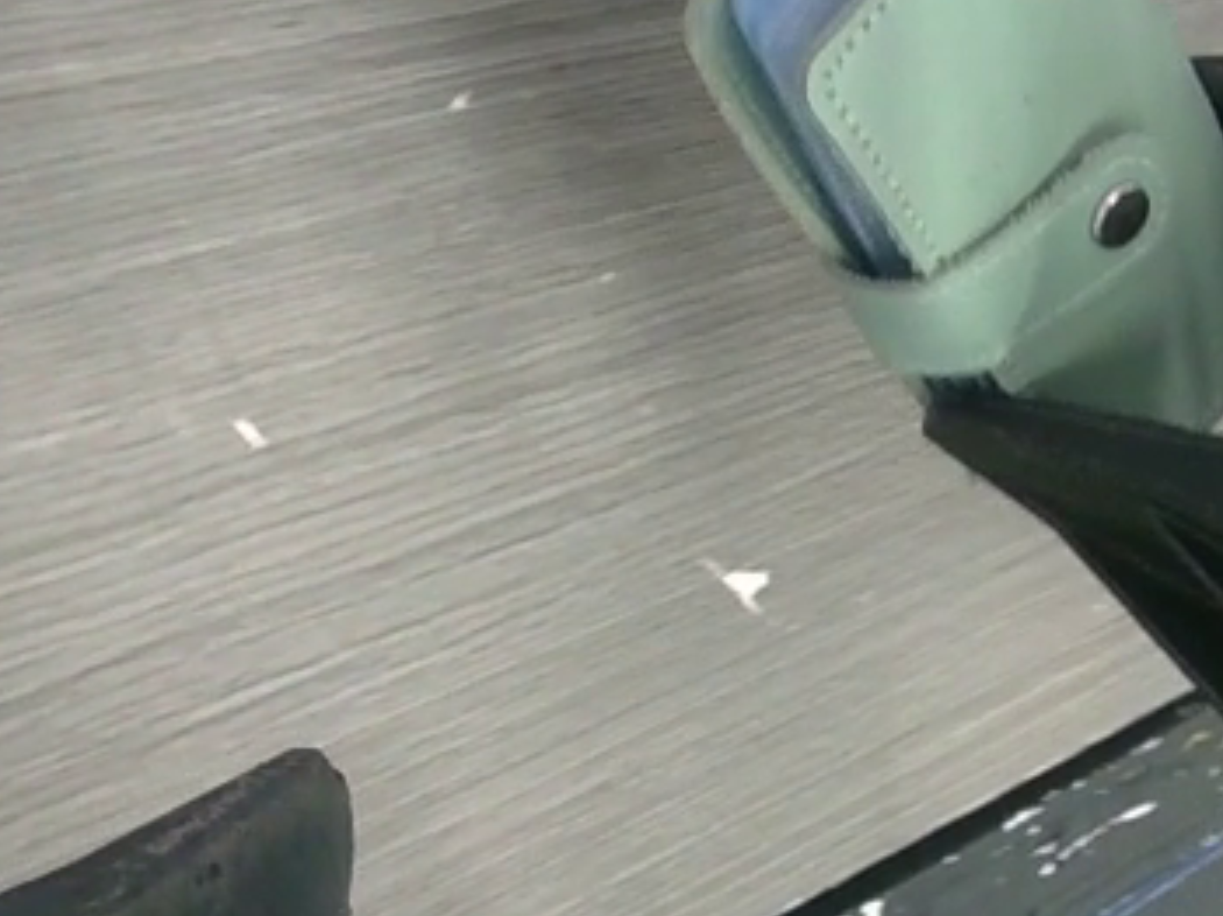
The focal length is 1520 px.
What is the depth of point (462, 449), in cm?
29.3
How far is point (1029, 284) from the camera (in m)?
0.212
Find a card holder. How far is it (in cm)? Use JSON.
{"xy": [994, 92], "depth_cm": 19.6}
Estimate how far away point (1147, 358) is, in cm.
23.3
